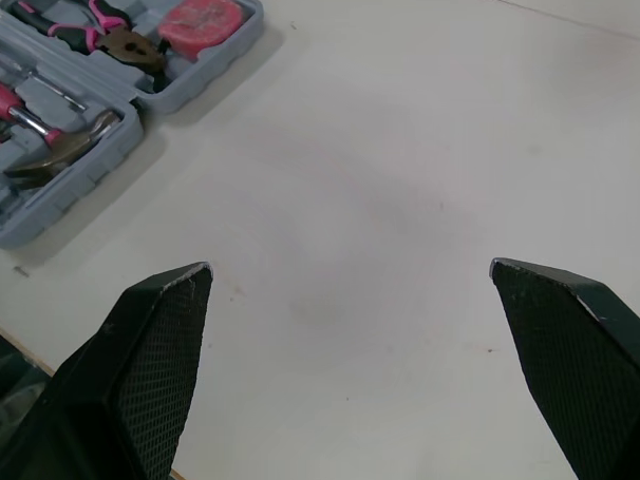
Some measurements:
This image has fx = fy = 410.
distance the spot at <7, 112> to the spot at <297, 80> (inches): 7.9
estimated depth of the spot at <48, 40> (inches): 12.2
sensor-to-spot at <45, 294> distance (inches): 9.1
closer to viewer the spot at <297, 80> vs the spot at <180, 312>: spot at <180, 312>
